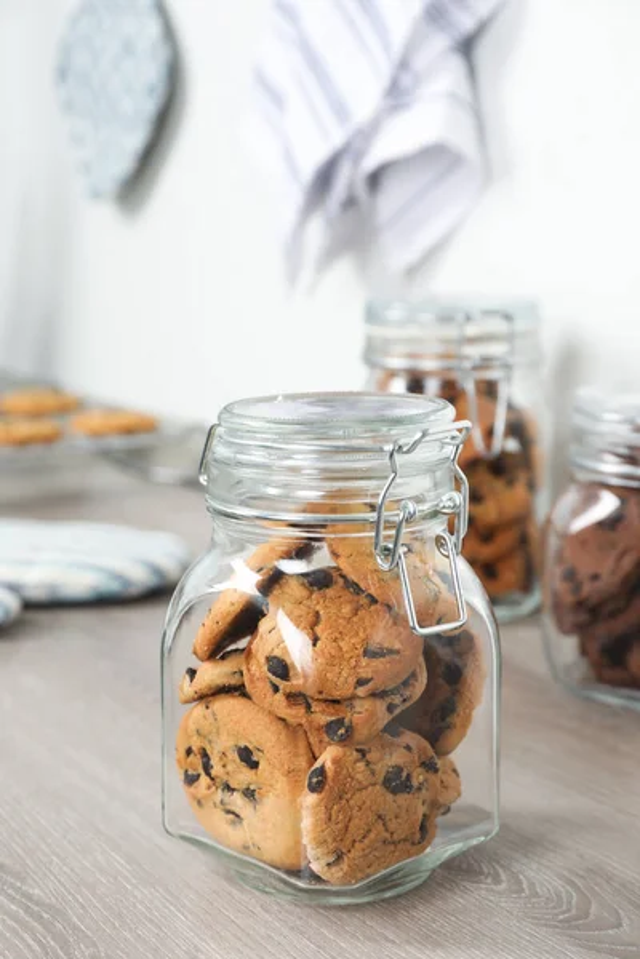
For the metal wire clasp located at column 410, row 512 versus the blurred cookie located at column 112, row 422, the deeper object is the blurred cookie.
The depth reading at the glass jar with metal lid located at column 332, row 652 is 66 centimeters.
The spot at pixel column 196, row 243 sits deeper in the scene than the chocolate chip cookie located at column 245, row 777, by 86 centimeters.
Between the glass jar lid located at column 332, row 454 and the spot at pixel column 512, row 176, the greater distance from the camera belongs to the spot at pixel column 512, row 176.
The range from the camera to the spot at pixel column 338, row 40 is 121 centimeters.
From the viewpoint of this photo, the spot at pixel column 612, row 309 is 106 centimeters away.
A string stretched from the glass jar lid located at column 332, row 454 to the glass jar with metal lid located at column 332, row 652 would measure 7 centimeters.
